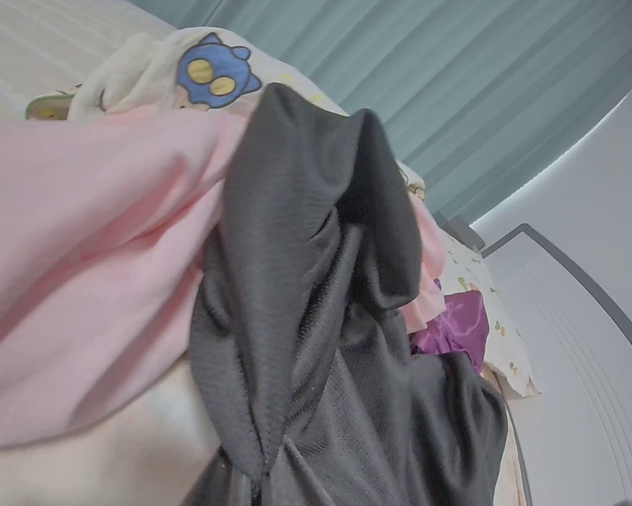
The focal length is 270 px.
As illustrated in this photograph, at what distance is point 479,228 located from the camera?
1361 mm

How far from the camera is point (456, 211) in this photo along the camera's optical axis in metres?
1.490

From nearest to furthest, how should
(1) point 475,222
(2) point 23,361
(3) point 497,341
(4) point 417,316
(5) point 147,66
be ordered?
(2) point 23,361 → (5) point 147,66 → (4) point 417,316 → (3) point 497,341 → (1) point 475,222

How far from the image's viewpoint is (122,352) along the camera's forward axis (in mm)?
51

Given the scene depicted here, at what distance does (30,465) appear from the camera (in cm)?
2.7

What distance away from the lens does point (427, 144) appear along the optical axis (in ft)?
4.320

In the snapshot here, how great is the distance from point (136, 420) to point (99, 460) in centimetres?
1.7

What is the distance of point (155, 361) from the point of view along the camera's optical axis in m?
0.067

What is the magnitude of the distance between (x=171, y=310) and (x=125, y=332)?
21 mm

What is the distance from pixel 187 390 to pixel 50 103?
156 millimetres

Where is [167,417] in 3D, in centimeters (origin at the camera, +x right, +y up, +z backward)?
(-4.7, -5.3, -6.7)

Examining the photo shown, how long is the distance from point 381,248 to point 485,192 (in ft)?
5.297

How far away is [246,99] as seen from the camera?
0.392 feet

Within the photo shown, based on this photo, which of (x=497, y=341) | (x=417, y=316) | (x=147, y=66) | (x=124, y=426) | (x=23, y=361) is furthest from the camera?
(x=497, y=341)

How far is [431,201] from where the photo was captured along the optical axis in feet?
4.871

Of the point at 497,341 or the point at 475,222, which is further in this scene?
the point at 475,222

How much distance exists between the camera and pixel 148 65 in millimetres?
84

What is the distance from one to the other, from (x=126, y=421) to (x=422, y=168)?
1.545 m

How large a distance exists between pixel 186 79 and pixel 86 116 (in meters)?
0.050

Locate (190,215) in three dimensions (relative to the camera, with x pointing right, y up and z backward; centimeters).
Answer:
(-3.5, 1.2, -7.0)

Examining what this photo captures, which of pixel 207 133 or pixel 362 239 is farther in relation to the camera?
pixel 362 239

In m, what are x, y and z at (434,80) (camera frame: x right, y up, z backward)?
(0.585, 0.816, -1.159)

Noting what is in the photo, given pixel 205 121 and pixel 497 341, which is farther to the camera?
pixel 497 341
